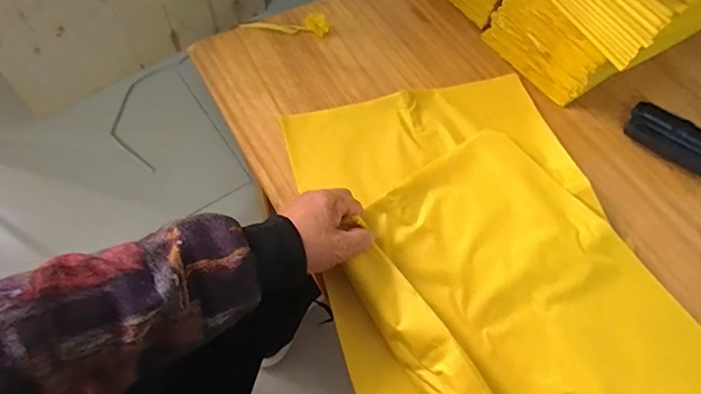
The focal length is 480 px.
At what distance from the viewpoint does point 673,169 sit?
53.8cm

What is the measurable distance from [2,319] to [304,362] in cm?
63.0

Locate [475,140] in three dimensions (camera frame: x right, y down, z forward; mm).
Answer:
(136, -62, 522)

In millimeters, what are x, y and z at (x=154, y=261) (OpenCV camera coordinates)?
(-134, 44, 326)

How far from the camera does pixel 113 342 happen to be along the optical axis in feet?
0.999

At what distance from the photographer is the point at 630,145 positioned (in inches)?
21.60

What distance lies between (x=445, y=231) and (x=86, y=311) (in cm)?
31.2

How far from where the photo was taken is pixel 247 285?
0.349 meters

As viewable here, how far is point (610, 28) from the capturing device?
48.3 centimetres

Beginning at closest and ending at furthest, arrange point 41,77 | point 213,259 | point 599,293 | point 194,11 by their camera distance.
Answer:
point 213,259 → point 599,293 → point 41,77 → point 194,11

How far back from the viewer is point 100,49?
1023mm

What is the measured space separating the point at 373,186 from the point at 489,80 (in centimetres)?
21.5

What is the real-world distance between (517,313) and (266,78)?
1.222ft

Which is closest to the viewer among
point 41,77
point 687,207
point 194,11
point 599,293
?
point 599,293

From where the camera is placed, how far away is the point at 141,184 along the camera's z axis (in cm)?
97.9

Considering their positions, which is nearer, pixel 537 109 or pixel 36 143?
pixel 537 109

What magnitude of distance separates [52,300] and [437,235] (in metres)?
0.322

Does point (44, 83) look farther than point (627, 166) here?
Yes

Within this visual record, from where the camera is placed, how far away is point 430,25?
2.047 feet

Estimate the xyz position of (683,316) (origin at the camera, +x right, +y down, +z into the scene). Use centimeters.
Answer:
(30.3, 10.9, 44.6)

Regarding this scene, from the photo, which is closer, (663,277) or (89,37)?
(663,277)

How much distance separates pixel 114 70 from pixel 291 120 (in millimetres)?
748

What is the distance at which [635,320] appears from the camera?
44.2 centimetres
